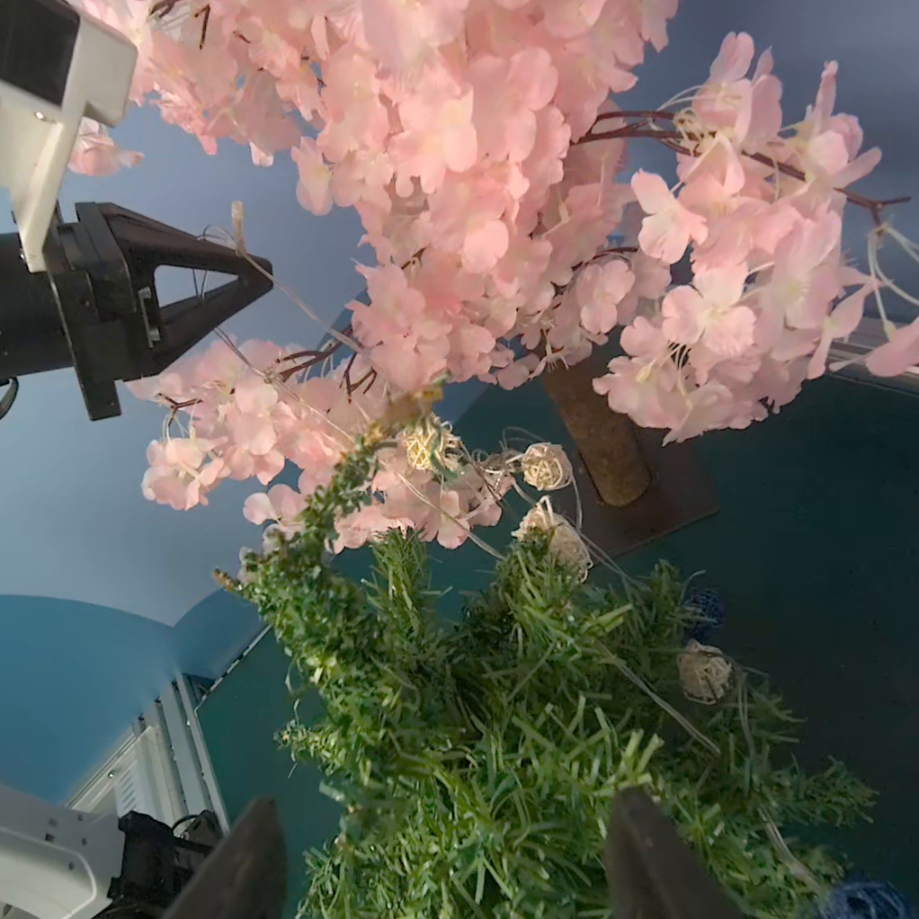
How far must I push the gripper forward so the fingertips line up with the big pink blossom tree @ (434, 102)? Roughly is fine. The big pink blossom tree @ (434, 102) is 24 centimeters ahead.
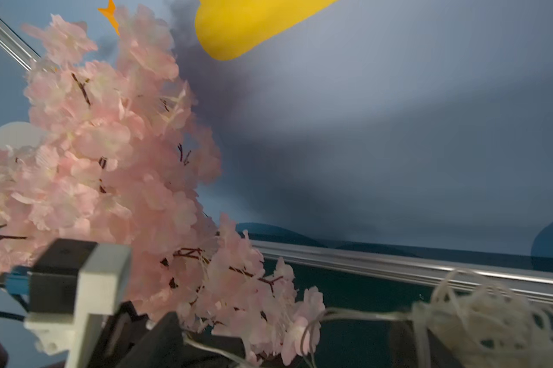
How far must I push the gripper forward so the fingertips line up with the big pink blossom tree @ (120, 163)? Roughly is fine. The big pink blossom tree @ (120, 163) is 18 centimeters ahead.
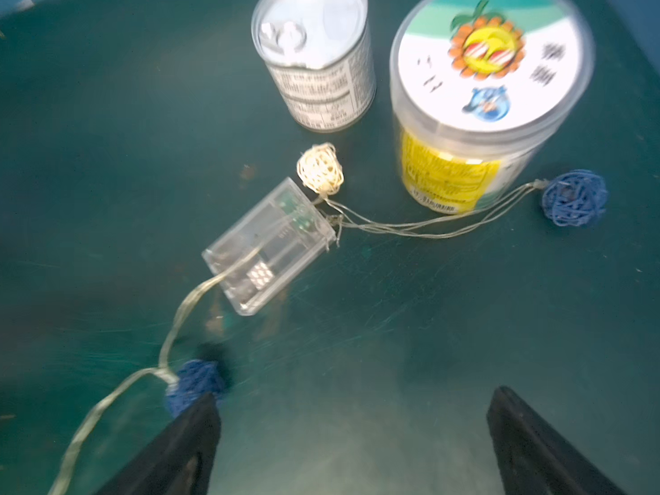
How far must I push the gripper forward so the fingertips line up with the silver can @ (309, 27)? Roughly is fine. The silver can @ (309, 27) is 16 centimeters ahead.
